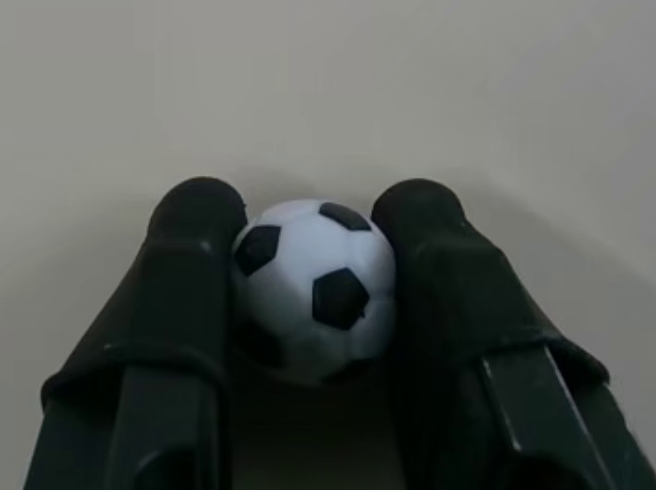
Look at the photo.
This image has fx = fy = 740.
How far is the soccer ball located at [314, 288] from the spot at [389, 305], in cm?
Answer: 0.8 centimetres
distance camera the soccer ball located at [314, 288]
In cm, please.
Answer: 7.6 centimetres
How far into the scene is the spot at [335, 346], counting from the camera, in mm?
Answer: 77 millimetres
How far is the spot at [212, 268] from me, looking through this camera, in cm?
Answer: 7.1 centimetres
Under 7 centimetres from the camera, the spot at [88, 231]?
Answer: no
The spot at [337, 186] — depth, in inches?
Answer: 4.4 inches
